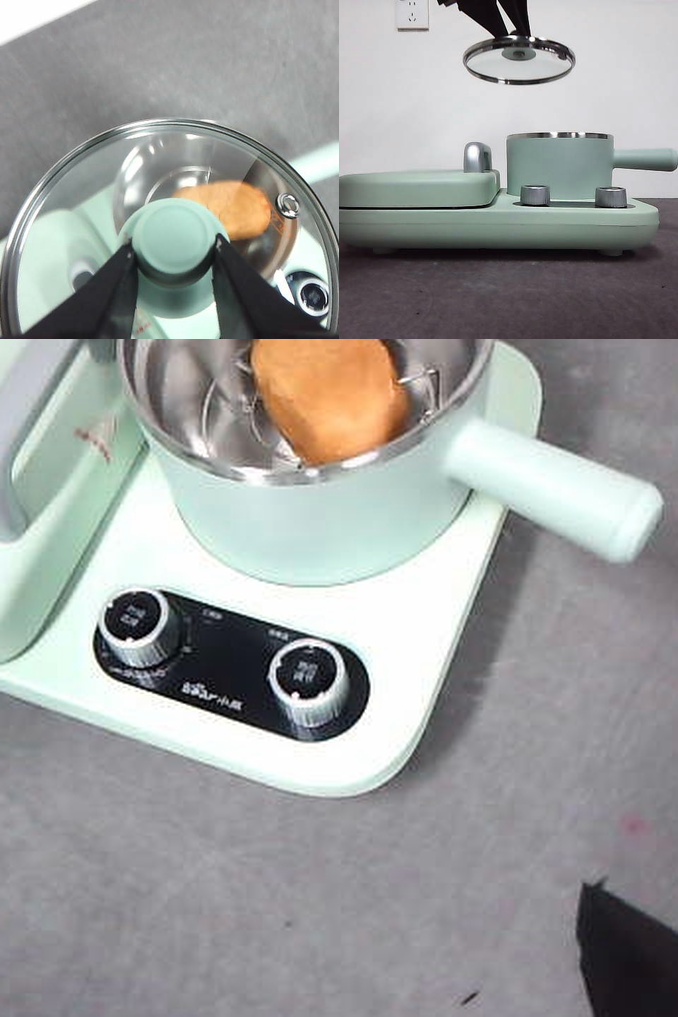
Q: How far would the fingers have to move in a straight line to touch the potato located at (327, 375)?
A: 29.1 centimetres
